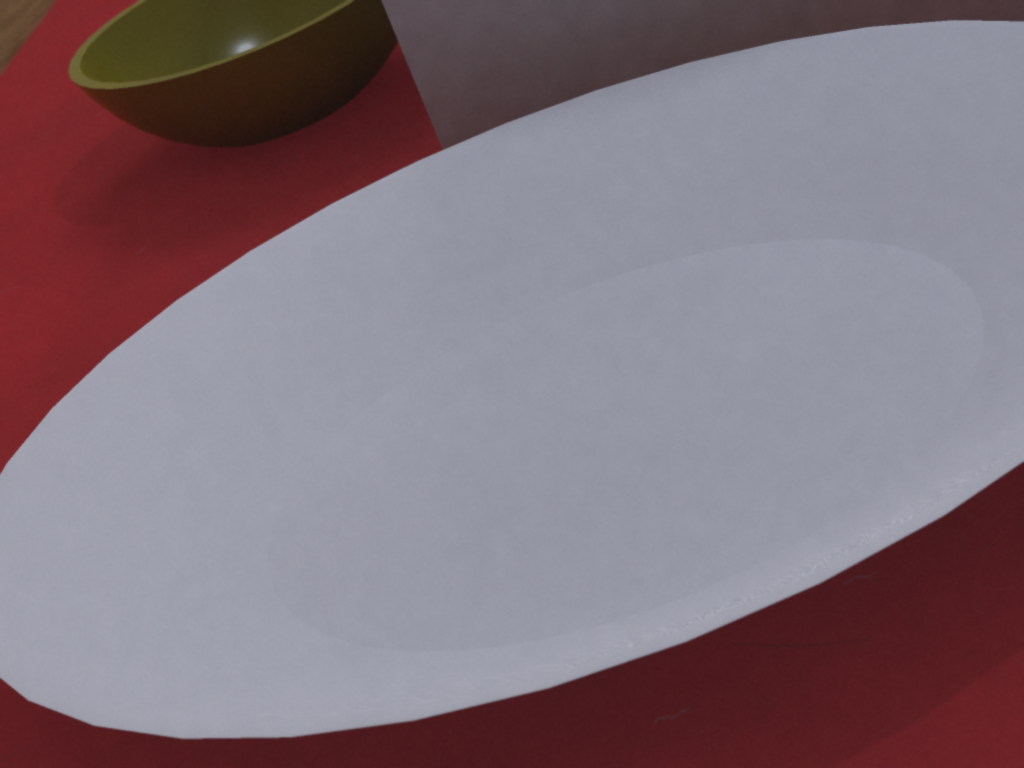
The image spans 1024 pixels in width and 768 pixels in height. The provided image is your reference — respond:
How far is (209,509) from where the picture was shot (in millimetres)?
519

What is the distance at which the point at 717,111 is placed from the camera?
57.1cm

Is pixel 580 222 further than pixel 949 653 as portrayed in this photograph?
Yes

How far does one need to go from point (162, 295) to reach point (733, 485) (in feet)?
0.705

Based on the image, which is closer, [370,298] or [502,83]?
[370,298]

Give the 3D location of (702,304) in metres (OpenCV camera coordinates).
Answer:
(0.034, -0.014, 0.530)

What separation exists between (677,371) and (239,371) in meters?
0.090

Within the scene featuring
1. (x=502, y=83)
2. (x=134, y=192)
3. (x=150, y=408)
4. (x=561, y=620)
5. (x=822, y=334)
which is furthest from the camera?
(x=134, y=192)

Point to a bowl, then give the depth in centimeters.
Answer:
(239,84), 68.4 centimeters

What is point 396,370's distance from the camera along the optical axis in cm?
55.1

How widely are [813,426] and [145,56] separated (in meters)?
0.319

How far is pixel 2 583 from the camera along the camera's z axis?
19.29 inches

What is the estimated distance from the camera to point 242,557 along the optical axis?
50.4cm

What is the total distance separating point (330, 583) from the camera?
48.7cm

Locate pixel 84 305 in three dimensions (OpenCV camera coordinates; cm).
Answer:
(-9.4, -1.7, 66.0)

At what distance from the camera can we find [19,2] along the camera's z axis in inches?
181.96

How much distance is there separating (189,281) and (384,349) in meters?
0.105

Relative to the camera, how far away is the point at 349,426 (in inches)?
21.24
